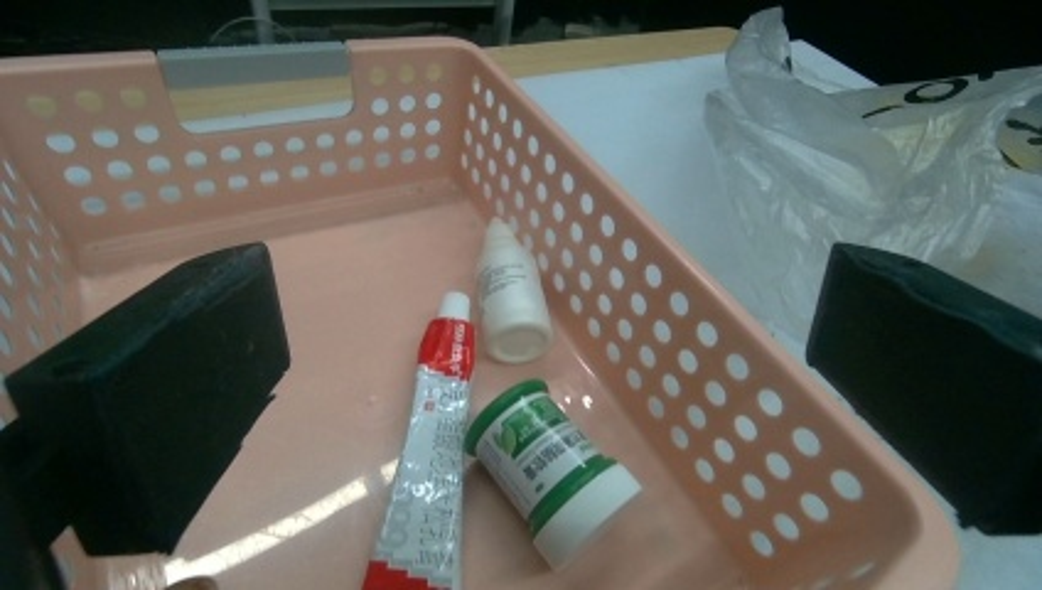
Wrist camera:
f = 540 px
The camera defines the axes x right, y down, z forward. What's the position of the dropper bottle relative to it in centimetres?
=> (-0.5, 0.2, 23.0)
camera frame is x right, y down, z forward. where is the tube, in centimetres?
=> (-3.4, 6.6, 18.9)
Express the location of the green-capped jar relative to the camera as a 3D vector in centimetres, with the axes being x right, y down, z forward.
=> (1.1, 5.8, 17.3)
